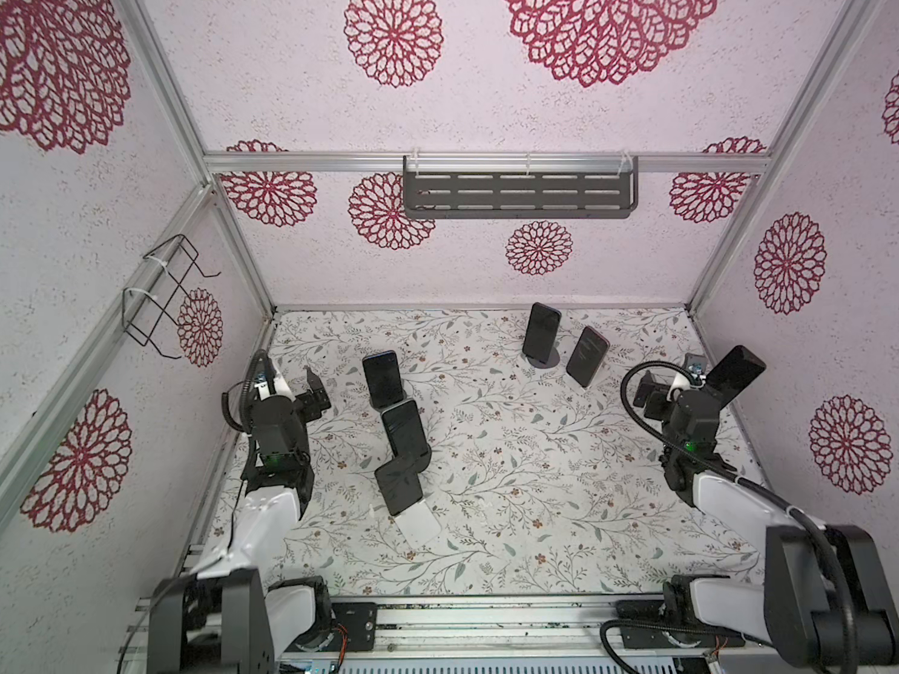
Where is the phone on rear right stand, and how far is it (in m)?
(591, 346), 0.985 m
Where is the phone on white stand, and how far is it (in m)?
(401, 486), 0.949 m
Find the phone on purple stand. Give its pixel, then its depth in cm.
(382, 382), 94.6 cm
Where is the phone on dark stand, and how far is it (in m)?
(406, 416), 0.834 m
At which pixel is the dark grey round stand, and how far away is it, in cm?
(418, 456), 91.8 cm
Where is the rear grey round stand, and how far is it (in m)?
(553, 359), 1.149 m
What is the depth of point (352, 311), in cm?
123.7
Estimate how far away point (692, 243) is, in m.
1.135
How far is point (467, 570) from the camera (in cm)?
81.5
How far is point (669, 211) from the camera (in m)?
1.069
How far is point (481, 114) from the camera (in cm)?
89.0
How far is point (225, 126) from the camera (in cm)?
90.4
